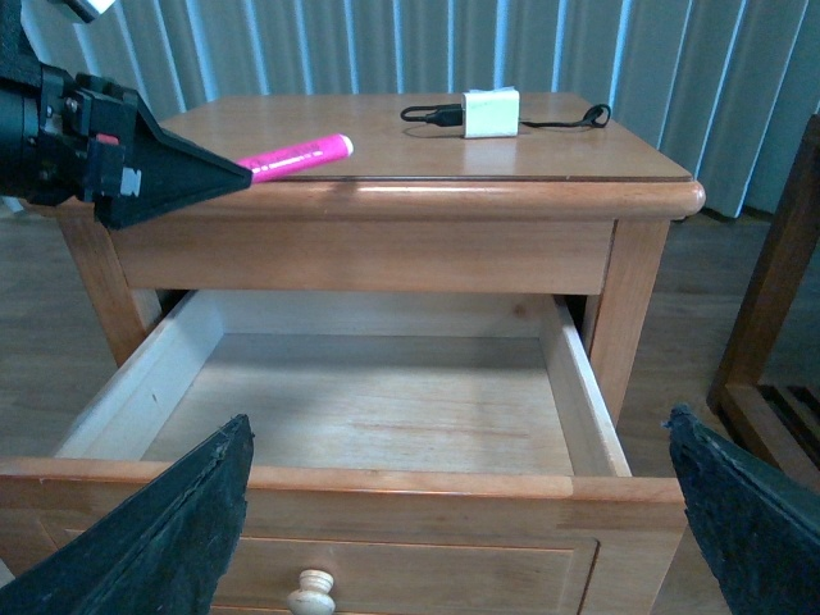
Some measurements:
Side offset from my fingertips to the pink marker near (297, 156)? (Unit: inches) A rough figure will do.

Best guess: 3in left.

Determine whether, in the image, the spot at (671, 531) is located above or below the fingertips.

The spot at (671, 531) appears below the fingertips in the image.

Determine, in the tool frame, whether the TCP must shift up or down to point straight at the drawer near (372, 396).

Move the gripper down.

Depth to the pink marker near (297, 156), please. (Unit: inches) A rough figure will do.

It's roughly 12in from the lens.

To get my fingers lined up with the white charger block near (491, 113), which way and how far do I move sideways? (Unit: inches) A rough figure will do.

Around 2in right.

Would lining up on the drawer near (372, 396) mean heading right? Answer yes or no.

No.

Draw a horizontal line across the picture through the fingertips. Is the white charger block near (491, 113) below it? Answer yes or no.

No.

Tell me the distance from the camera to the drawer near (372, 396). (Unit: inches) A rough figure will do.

Estimated at 18in.

